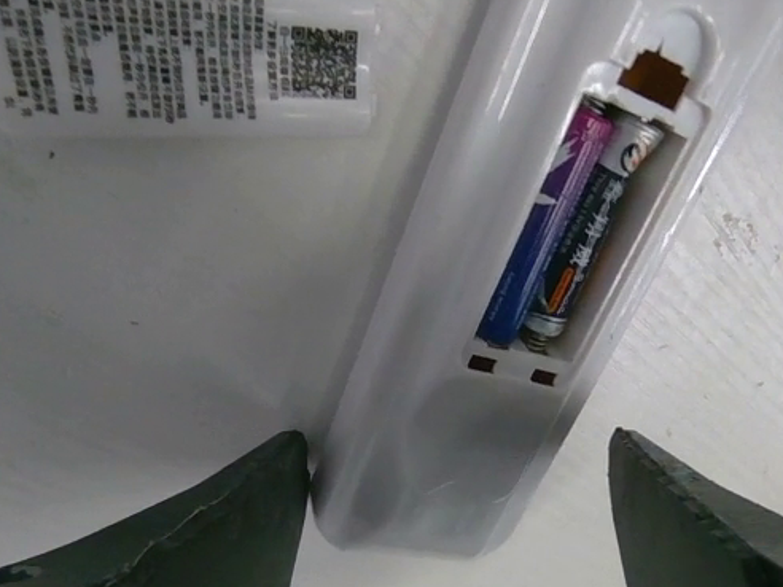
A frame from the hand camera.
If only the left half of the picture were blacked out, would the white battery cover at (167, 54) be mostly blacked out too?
Yes
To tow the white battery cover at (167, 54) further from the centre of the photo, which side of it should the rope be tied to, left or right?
Left
